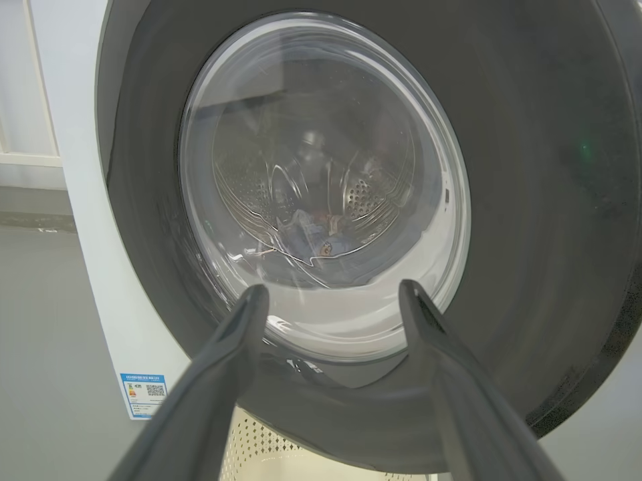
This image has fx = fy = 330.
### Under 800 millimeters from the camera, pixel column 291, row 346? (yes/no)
yes

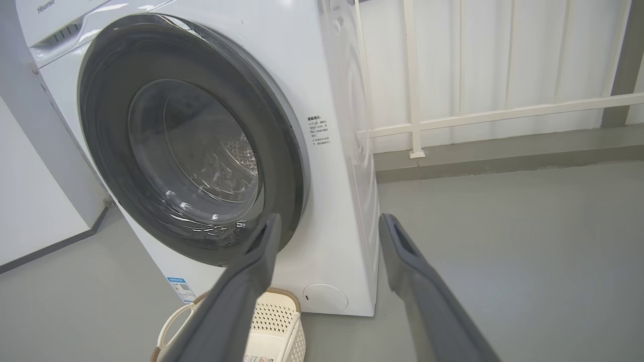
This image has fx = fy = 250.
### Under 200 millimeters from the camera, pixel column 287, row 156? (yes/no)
no

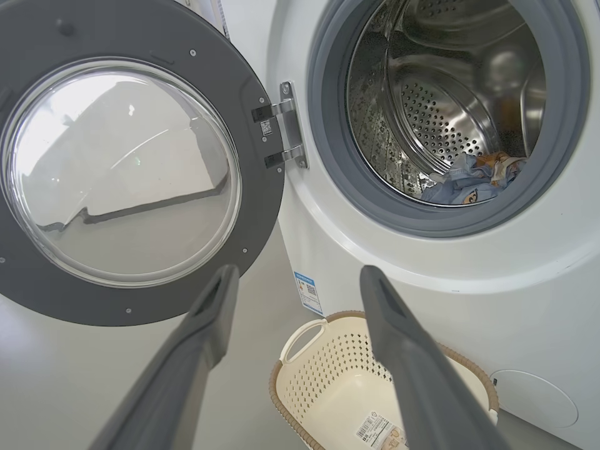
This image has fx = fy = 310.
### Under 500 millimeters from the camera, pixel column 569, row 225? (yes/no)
yes

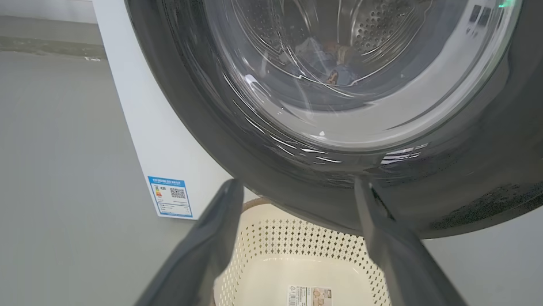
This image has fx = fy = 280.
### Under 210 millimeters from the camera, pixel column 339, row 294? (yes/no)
no

